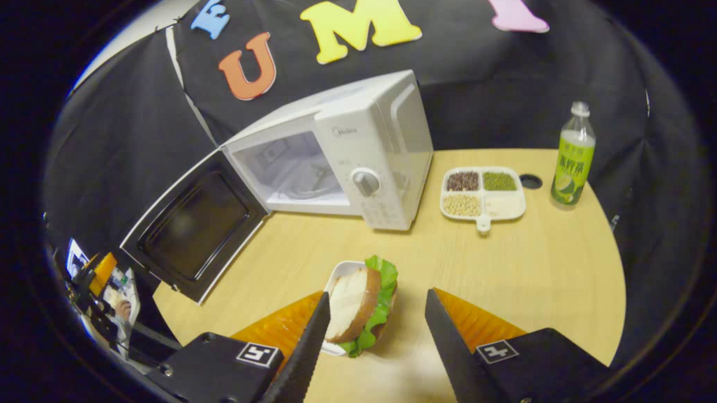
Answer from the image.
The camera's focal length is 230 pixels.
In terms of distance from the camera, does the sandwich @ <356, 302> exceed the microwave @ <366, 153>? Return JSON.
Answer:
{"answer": false}
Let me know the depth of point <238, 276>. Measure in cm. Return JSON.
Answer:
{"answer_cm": 44.2}
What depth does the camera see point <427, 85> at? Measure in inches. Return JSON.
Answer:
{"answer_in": 22.0}
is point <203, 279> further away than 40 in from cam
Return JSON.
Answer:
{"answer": false}
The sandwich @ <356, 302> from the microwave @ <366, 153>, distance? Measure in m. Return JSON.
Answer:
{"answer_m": 0.206}
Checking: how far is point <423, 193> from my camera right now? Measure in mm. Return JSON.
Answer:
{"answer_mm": 459}
